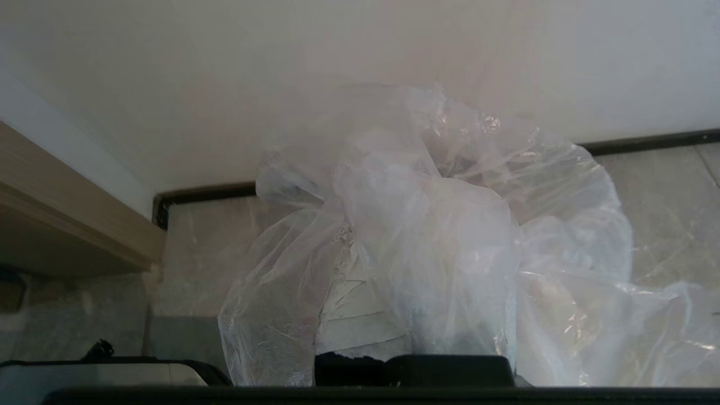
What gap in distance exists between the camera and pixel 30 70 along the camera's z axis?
1.554 ft

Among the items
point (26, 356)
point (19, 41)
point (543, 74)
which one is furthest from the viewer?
point (26, 356)

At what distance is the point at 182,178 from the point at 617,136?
924 mm

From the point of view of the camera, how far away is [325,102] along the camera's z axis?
0.587m

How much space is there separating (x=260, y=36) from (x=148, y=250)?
0.484 m

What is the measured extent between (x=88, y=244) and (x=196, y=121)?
0.266 m

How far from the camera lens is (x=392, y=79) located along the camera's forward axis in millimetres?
559

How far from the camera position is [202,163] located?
700 millimetres

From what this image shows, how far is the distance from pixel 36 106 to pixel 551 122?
2.785 feet

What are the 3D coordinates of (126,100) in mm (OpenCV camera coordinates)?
(-345, -153, 537)

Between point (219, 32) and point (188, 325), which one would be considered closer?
point (219, 32)

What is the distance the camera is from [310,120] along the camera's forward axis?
624mm

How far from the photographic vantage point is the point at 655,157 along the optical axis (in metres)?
0.822

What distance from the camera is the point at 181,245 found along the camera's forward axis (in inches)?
29.96

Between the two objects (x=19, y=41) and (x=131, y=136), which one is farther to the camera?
(x=131, y=136)

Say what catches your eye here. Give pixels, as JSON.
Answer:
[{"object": "clear trash bag", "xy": [450, 236]}]

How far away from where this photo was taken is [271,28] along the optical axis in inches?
18.08

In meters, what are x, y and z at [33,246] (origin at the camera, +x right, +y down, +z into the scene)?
(-0.512, 0.065, 0.570)
